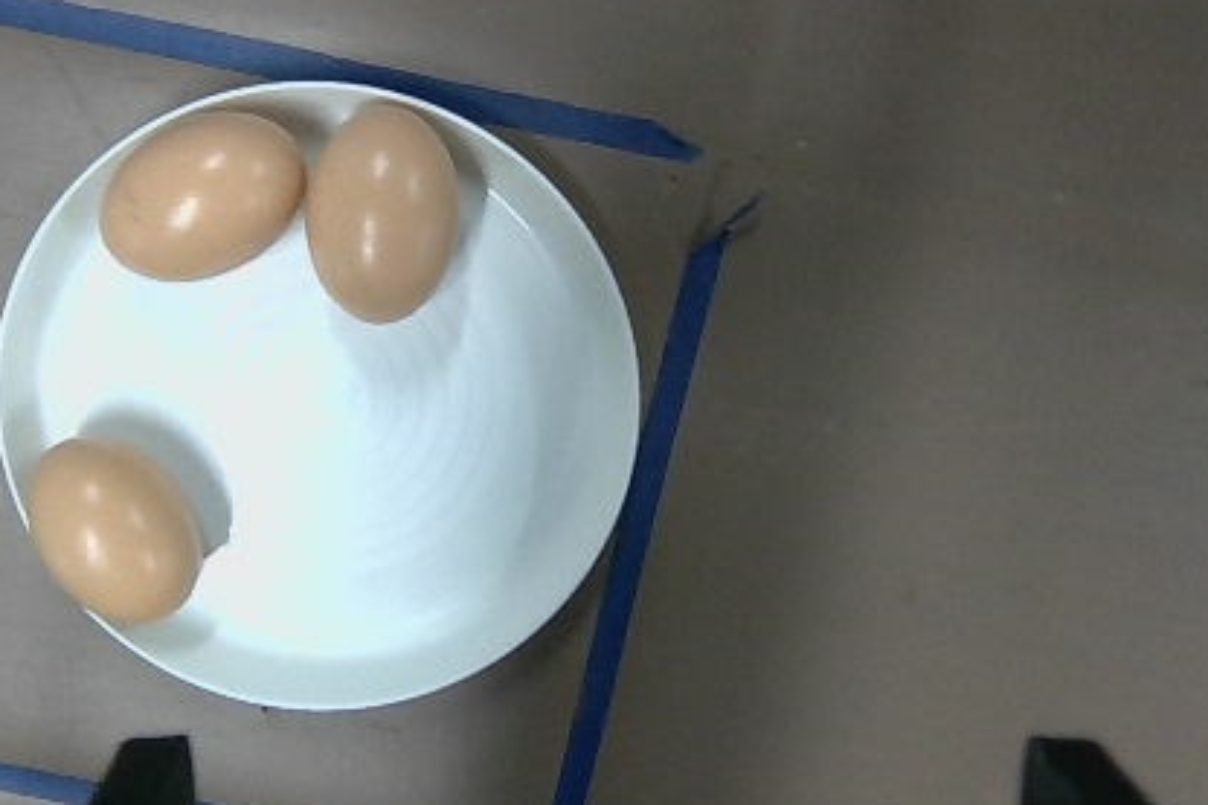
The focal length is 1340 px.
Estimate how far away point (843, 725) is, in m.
0.418
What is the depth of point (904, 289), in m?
0.390
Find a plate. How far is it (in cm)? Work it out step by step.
Location: (405, 486)
Opposite edges: (316, 85), (316, 707)
Size in the image = 707 - 85 = 622 px
Real size ≈ 18.6 cm
Depth = focal length × real size / size in the image = 1340 × 18.6 / 622 = 40.1 cm
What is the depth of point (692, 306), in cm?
39.3
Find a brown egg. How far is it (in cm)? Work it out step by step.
Location: (105, 515)
Opposite edges: (44, 459), (185, 601)
Size in the image = √((185 - 44)² + (601 - 459)²) = 200 px
Real size ≈ 5.7 cm
Depth = focal length × real size / size in the image = 1340 × 5.7 / 200 = 38.2 cm
